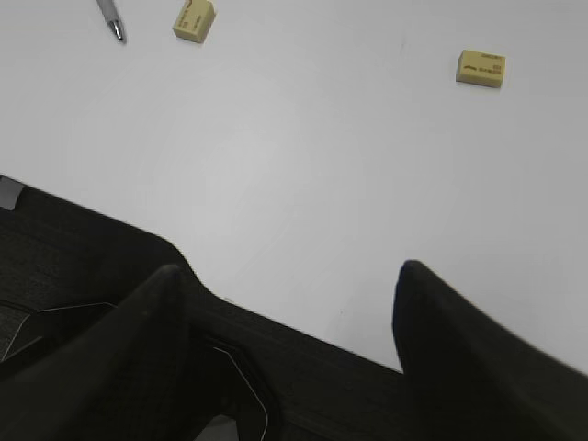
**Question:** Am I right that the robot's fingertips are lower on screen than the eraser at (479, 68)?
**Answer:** yes

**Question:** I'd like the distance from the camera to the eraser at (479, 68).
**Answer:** approximately 33.8 centimeters

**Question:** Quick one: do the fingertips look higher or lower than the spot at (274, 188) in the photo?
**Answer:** lower

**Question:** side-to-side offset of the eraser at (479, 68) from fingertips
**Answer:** right by 14.5 centimeters

